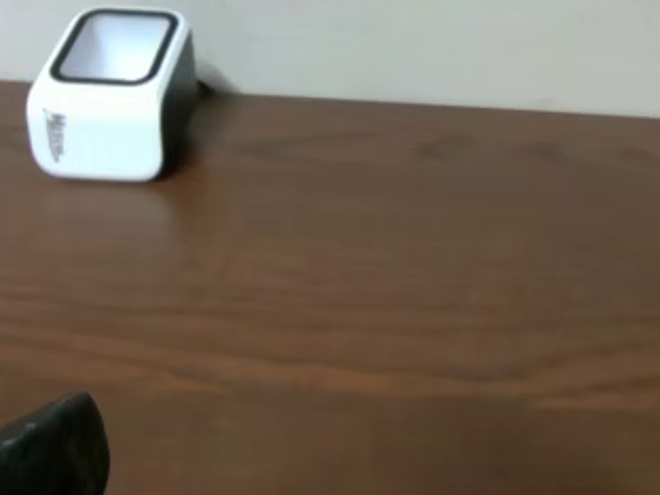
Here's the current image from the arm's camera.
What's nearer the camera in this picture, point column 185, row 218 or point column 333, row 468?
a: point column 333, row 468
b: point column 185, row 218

a

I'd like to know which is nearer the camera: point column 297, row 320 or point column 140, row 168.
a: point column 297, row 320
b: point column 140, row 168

a

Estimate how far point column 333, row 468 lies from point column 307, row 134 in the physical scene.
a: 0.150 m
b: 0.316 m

b

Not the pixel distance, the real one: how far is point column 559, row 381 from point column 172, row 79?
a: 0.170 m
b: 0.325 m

b

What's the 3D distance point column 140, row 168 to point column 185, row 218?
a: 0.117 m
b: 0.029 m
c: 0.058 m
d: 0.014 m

c

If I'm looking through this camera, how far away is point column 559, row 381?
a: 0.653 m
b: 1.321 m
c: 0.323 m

c

